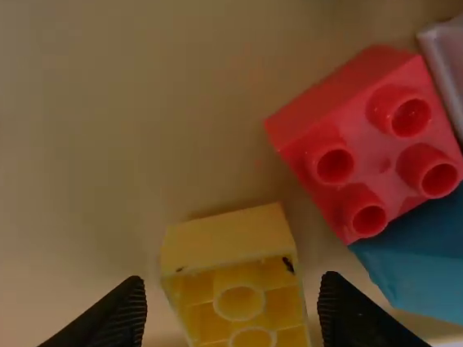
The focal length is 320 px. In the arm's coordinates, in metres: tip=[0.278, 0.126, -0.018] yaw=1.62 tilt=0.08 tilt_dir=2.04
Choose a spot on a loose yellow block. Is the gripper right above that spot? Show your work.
Loose yellow block: at (229, 242)
Spot straight below the gripper: (234, 291)
Error right in the picture ≈ -0.002 m
Error up in the picture ≈ 0.022 m
Picture right, in the arm's axes = (cos(yaw), sin(yaw)) = (cos(1.62), sin(1.62)) = (-0.049, 0.999)
Picture up, in the arm's axes = (-sin(yaw), cos(yaw)) = (-0.999, -0.049)
Move = error right * picture right + error up * picture up = -0.002 * (-0.049, 0.999) + 0.022 * (-0.999, -0.049) = (-0.022, -0.003) m
Target = tip + move = (0.278, 0.126) + (-0.022, -0.003) = (0.256, 0.123) m
Length of the move = sqrt((-0.022)^2 + (-0.003)^2) = 0.022 m
Lined up (within 0.02 m)? 0.022 >= 0.02, so no
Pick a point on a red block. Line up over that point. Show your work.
Red block: at (380, 140)
Spot straight below the gripper: (234, 291)
Error right in the picture ≈ 0.029 m
Error up in the picture ≈ 0.050 m
Picture right, in the arm's axes = (cos(yaw), sin(yaw)) = (cos(1.62), sin(1.62)) = (-0.049, 0.999)
Picture up, in the arm's axes = (-sin(yaw), cos(yaw)) = (-0.999, -0.049)
Move = error right * picture right + error up * picture up = 0.029 * (-0.049, 0.999) + 0.050 * (-0.999, -0.049) = (-0.051, 0.027) m
Target = tip + move = (0.278, 0.126) + (-0.051, 0.027) = (0.227, 0.153) m
Length of the move = sqrt((-0.051)^2 + 0.027^2) = 0.058 m
Already lined up (within 0.02 m)? 0.058 >= 0.02, so no
